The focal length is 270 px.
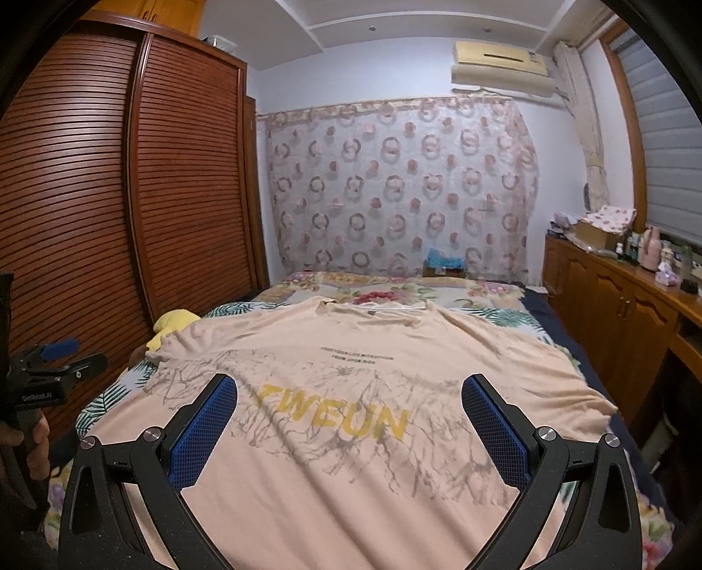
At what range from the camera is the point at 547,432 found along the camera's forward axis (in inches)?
2.52

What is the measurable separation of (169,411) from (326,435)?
205 millimetres

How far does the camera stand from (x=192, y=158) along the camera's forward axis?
90.5 cm

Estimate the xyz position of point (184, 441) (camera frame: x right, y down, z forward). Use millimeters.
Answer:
(-52, 44, 67)

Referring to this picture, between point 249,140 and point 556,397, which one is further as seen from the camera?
point 249,140

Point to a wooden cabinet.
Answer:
(614, 316)

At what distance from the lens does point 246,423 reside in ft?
0.866

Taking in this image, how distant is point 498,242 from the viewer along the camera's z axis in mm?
1860

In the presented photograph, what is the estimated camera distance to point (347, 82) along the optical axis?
5.632 ft

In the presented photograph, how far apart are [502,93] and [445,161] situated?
0.795 m

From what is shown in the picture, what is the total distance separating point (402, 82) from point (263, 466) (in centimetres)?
237.8

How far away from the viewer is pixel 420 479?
189mm

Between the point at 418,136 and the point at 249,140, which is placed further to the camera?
the point at 418,136

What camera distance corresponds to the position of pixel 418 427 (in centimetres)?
24.8

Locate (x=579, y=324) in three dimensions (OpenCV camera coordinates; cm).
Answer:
(140.4, 14.1, 126.5)

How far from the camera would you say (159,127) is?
0.681 m

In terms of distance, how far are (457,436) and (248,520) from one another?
7.96 inches

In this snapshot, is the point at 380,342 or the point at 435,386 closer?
the point at 435,386
